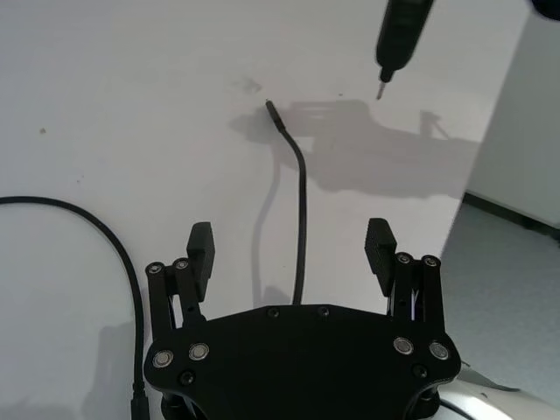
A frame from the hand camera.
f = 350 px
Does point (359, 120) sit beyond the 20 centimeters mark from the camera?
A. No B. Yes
B. Yes
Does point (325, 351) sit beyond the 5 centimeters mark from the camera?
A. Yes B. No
A. Yes
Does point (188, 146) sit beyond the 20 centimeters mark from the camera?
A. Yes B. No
A. Yes
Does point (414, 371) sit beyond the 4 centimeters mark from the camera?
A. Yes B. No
A. Yes
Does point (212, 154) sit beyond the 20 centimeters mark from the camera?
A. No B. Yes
B. Yes
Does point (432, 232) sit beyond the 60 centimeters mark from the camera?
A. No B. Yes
A. No
